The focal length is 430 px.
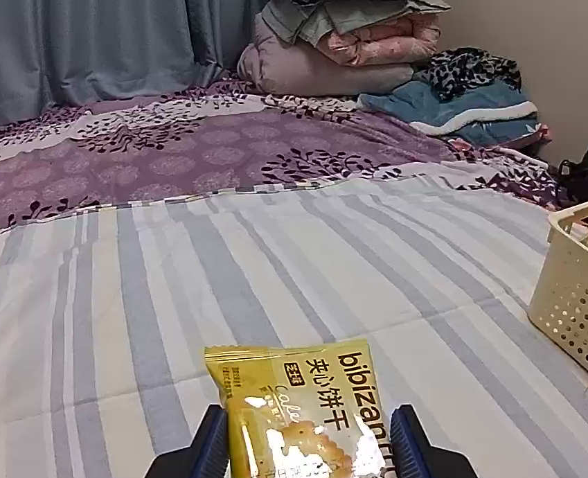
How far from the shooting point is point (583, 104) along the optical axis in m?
1.085

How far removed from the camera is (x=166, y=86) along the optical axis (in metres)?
1.397

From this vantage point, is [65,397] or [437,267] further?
[437,267]

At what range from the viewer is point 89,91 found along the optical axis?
51.92 inches

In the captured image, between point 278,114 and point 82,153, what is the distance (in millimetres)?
571

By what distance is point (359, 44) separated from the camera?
52.65 inches

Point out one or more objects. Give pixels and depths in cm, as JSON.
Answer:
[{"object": "yellow sandwich-biscuit packet", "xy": [312, 459], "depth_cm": 10.5}, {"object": "bed", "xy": [35, 341], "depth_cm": 31.5}]

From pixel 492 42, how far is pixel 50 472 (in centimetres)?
171.7

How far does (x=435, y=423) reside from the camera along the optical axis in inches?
10.35

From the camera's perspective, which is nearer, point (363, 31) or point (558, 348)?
point (558, 348)

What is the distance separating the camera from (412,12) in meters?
1.283

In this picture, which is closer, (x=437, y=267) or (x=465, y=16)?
(x=437, y=267)

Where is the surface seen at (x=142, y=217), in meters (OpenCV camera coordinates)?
(-0.241, -0.039, 0.651)

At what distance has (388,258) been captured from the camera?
1.488 feet

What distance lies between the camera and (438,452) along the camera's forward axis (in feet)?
0.287

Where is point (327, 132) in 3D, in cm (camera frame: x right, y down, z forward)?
(8.9, -28.8, 112.4)

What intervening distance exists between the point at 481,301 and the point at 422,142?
823 mm

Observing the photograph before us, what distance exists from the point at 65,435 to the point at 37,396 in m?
0.047
